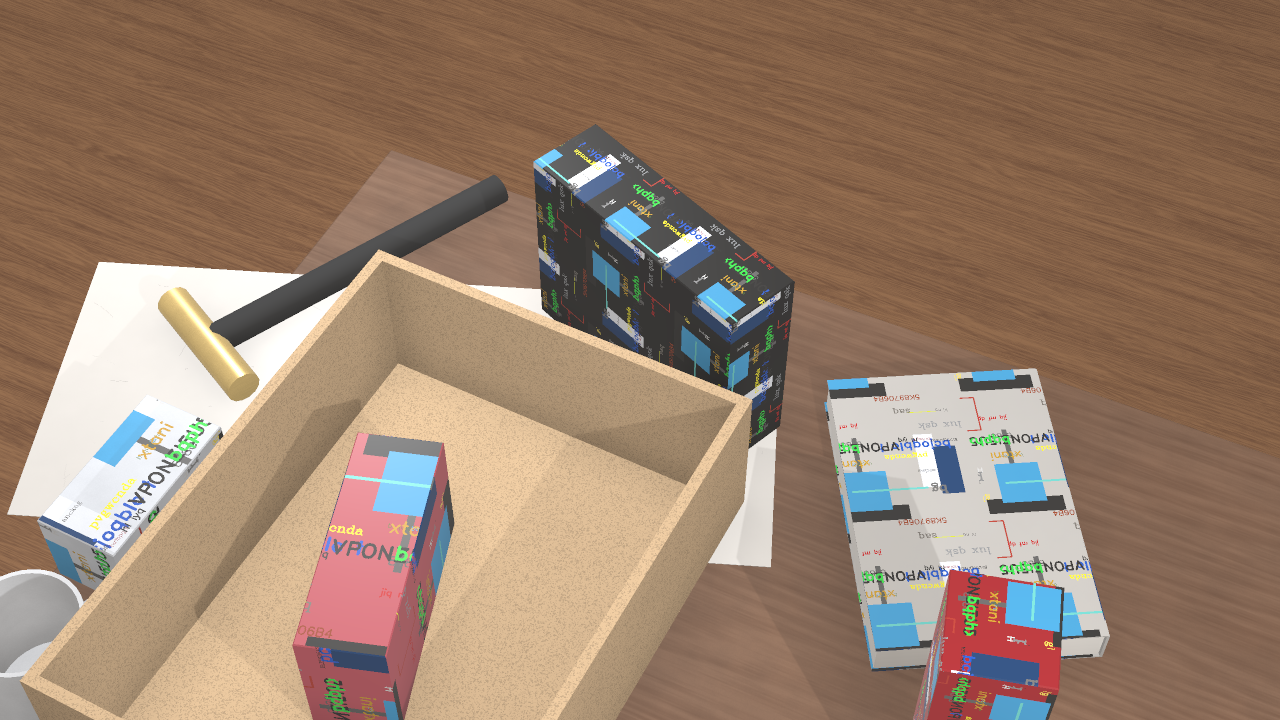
> Compute the depth of the box at <376, 580> in camera coordinates. Report lengths in feet. Tell me briefly.
Estimated at 3.8 ft.
> What's the depth of the hammer at <310, 288> in this frame (feet)? Tell me briefly.
Roughly 4.7 ft from the viewpoint.
> distance from camera to the spot at pixel <905, 104> (feet)? Tell me briefly.
Looks like 8.3 ft.
> i need the depth for the spot at pixel <611, 154>
Report lengths in feet. Tell me briefly.
4.4 ft or so.
> What's the depth to the spot at pixel <614, 264> (feet)? Tell me briefly.
Around 4.3 ft.
> Check whether the distance from the camera to the spot at pixel <334, 323> exceeds 3 ft.
Yes.
